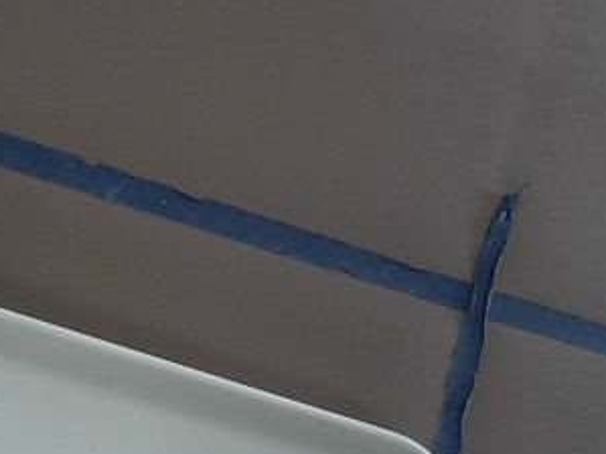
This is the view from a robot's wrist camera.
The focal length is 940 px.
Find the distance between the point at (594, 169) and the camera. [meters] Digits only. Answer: 0.335
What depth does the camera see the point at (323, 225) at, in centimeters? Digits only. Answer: 29.8
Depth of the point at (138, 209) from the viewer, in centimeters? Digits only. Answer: 27.9
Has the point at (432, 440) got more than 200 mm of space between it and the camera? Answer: Yes
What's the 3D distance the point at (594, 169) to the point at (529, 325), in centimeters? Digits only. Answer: 6.1
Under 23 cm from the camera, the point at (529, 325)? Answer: No
